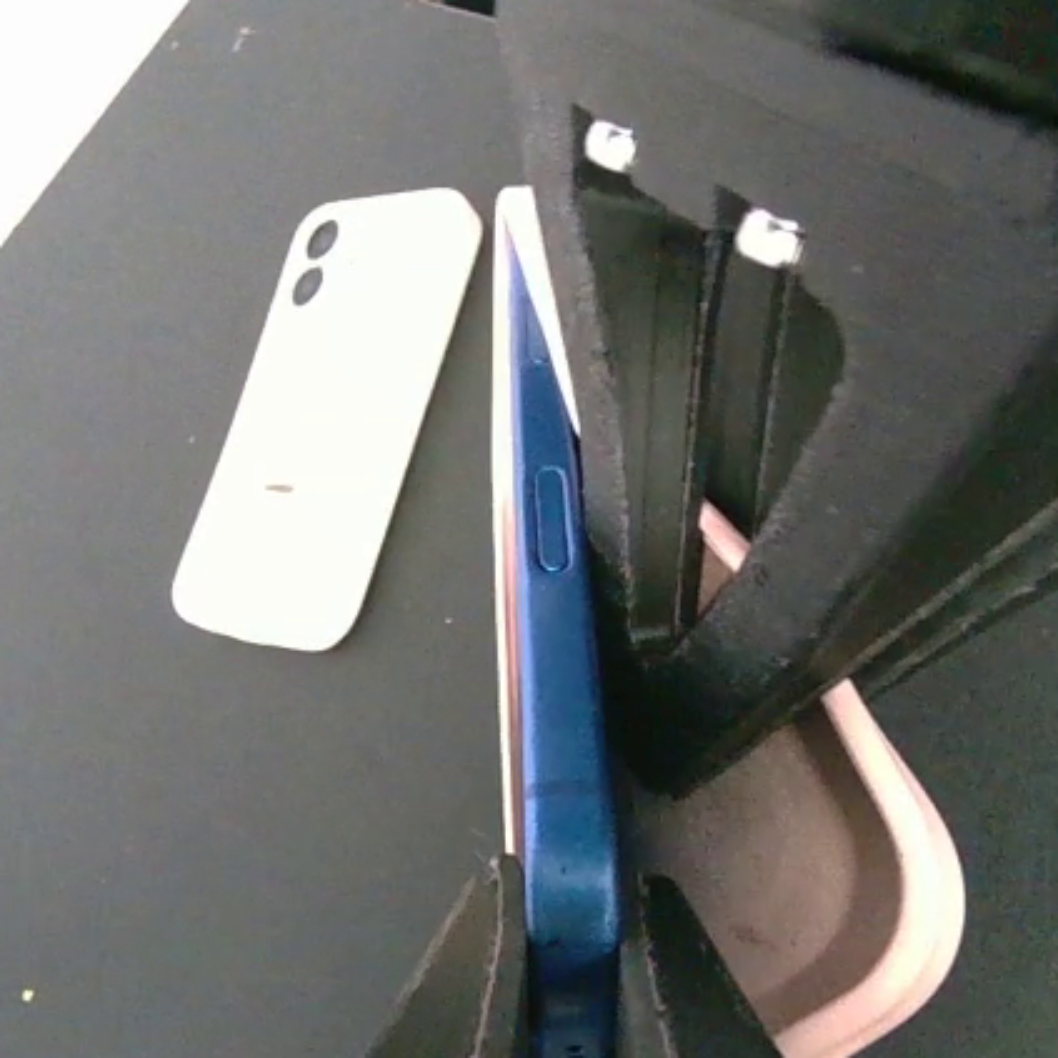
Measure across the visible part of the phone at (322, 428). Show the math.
True span ≈ 15.1 cm
Endpoints: (252, 642), (401, 194)
Apparent span = sqrt((401 - 252)^2 + (642 - 194)^2) = 472 px
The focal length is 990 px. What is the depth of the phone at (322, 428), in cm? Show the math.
Distance from the camera = focal length * true span / apparent span = 990 * 15.1 / 472 = 31.7 cm
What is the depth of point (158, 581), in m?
0.34
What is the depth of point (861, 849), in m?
0.10
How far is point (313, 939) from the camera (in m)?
0.25
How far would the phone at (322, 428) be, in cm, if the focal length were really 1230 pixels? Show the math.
Distance from the camera = focal length * true span / apparent span = 1230 * 15.1 / 472 = 39.3 cm
